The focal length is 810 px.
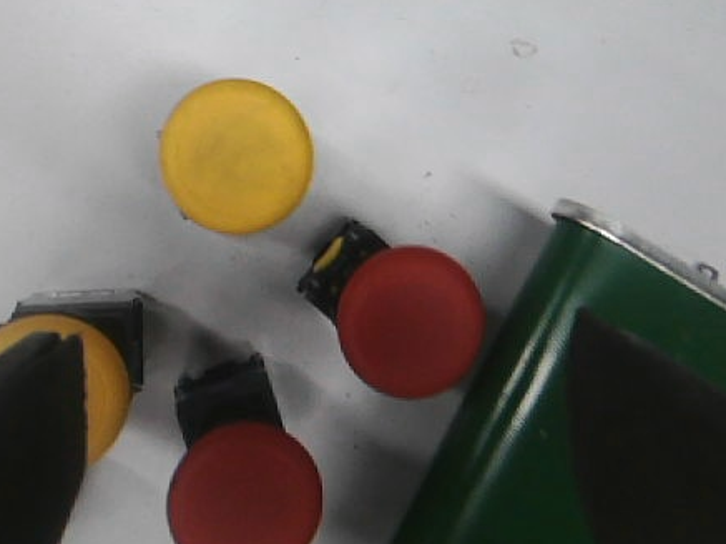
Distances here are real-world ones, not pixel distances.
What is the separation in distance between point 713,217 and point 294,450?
0.609 ft

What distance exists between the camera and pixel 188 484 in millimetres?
206

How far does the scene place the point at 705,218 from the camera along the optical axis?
304mm

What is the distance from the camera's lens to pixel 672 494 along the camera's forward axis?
0.295 ft

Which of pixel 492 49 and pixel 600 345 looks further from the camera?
pixel 492 49

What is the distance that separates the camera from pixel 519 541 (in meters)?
0.23

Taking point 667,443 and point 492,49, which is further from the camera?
point 492,49

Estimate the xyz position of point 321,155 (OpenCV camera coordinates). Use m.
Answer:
(-0.014, -0.040, 0.275)

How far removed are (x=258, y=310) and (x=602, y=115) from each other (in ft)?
0.46

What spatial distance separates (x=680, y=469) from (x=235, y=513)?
0.14 m

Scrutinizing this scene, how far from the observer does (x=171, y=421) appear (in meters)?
0.28

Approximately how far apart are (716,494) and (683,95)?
0.806ft

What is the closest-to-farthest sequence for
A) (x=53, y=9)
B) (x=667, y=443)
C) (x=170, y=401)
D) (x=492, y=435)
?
(x=667, y=443) < (x=492, y=435) < (x=53, y=9) < (x=170, y=401)

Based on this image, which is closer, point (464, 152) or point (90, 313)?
point (90, 313)

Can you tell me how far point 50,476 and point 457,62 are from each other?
21.8cm

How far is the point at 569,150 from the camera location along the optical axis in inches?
11.47

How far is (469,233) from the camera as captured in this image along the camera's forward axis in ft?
0.94

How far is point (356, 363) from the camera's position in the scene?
0.21m

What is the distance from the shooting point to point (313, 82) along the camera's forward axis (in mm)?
271

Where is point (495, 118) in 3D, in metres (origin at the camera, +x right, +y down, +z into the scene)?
(0.047, -0.054, 0.285)

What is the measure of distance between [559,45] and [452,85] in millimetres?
41

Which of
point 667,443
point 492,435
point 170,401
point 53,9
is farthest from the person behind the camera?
point 170,401

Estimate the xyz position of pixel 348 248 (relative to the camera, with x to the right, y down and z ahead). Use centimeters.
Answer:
(-0.4, -0.7, 24.2)
